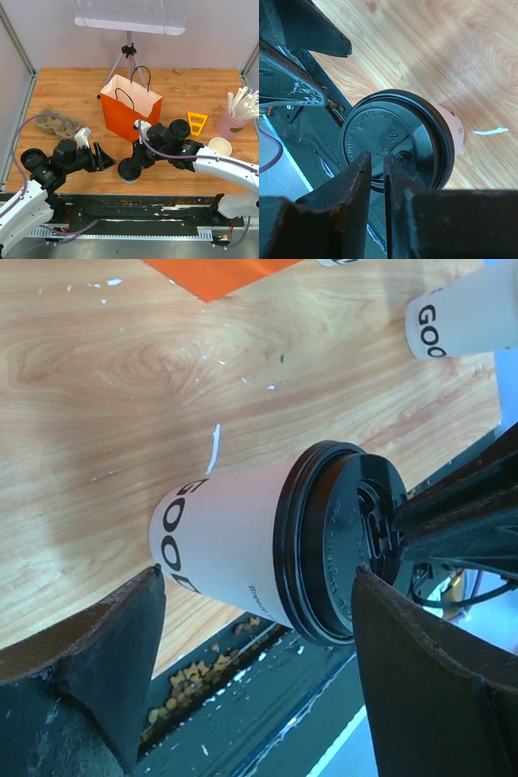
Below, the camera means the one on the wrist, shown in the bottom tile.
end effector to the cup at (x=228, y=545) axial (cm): 3.9
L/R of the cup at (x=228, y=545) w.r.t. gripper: left
